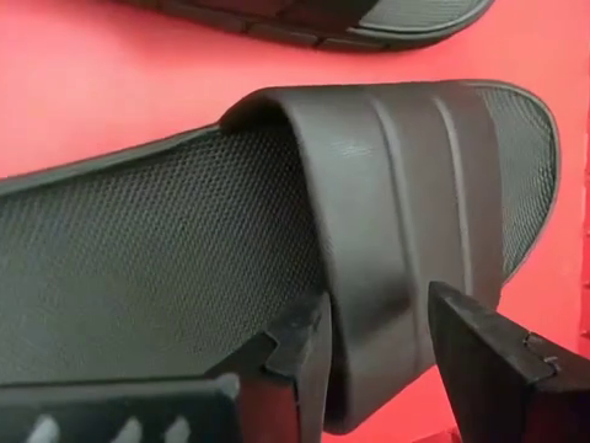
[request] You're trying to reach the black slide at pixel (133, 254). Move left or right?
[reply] left
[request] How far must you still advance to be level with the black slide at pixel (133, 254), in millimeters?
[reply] 20
